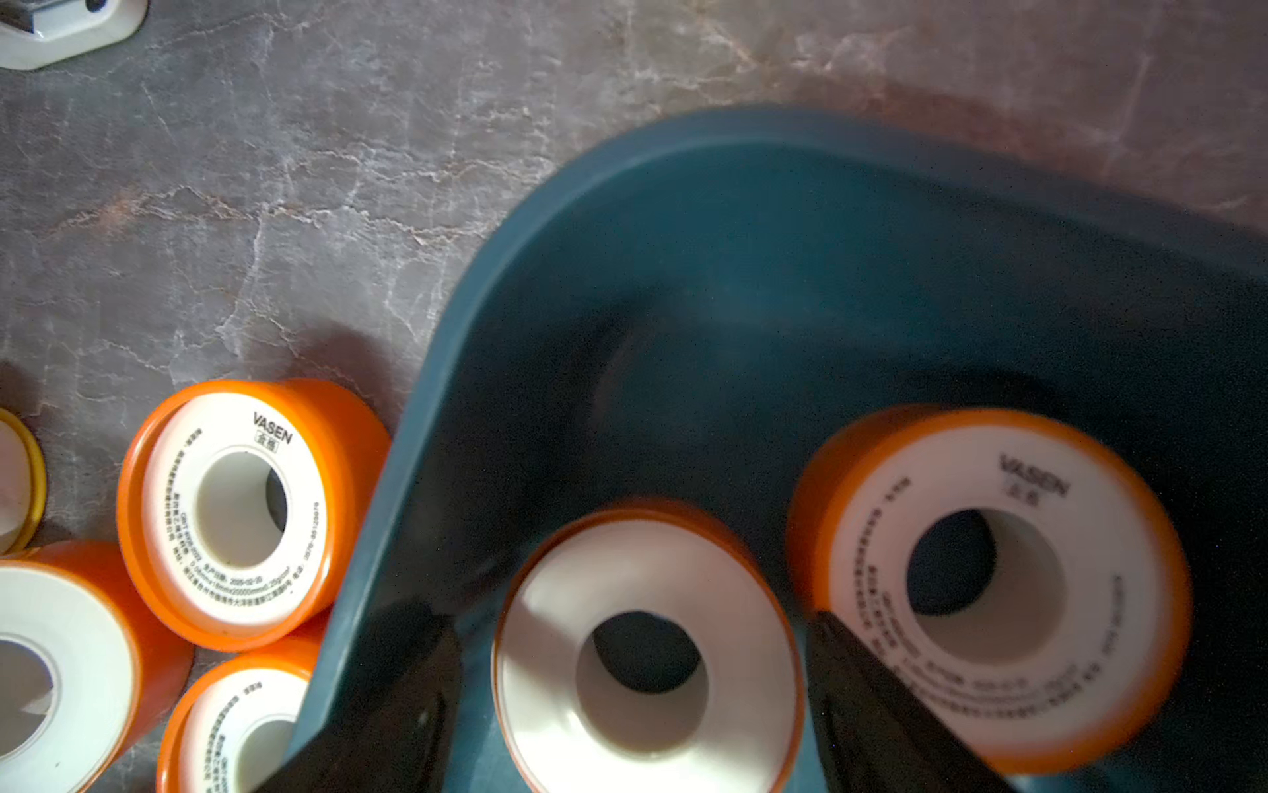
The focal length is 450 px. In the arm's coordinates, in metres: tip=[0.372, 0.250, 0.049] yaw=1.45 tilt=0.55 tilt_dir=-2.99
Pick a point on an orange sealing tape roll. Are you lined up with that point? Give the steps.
Orange sealing tape roll: pixel (253, 464)
Spot straight below the gripper: (631, 633)
Offset right in the image: about -0.125 m
Offset up in the image: about 0.030 m
Image right, in the arm's axes = (cos(yaw), sin(yaw)) = (cos(1.45), sin(1.45)) = (0.121, 0.993)
Image up, in the arm's axes = (-sin(yaw), cos(yaw)) = (-0.993, 0.121)
Move = offset right * image right + offset up * image up = -0.125 * (0.121, 0.993) + 0.030 * (-0.993, 0.121) = (-0.045, -0.120) m
Target = tip + move = (0.372, 0.250) + (-0.045, -0.120) = (0.327, 0.130) m
Length of the move = sqrt((-0.045)^2 + (-0.120)^2) = 0.128 m
Lined up (within 0.02 m)? 0.128 >= 0.02, so no
